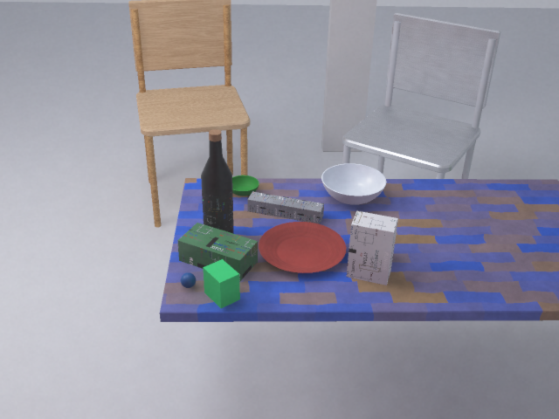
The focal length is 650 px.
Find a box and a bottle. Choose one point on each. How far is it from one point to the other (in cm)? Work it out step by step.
Box: at (371, 247), depth: about 147.9 cm
Bottle: at (217, 187), depth: about 154.6 cm
Offset in the image plane: about 38.6 cm
Depth offset = 154.6 - 147.9 = 6.7 cm
Straight-line distance = sqrt(offset in the image plane^2 + depth offset^2) = sqrt(38.6^2 + 6.7^2) = 39.2 cm
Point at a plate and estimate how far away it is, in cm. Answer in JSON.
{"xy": [302, 247], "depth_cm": 163.7}
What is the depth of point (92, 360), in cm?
211.8
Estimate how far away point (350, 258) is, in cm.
151.4
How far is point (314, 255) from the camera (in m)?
1.610
